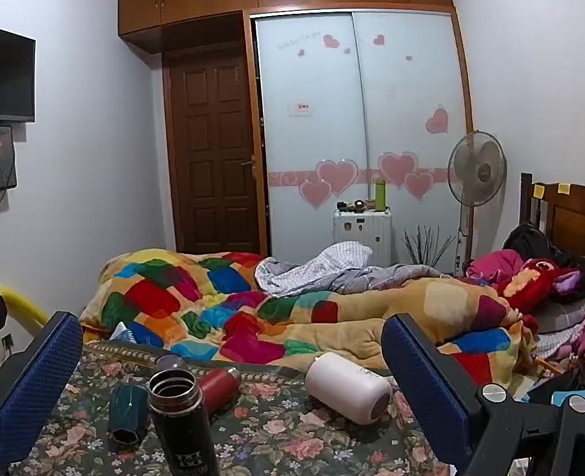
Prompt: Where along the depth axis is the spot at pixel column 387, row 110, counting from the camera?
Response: 227 centimeters from the camera.

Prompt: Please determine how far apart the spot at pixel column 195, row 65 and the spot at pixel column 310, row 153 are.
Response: Looks like 145 centimeters.

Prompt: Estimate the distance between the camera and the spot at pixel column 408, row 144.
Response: Somewhere near 231 centimeters.

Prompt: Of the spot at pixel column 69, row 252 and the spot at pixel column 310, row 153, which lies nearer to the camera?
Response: Looks like the spot at pixel column 69, row 252.

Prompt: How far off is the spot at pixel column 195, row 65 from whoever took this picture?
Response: About 284 centimeters from the camera.

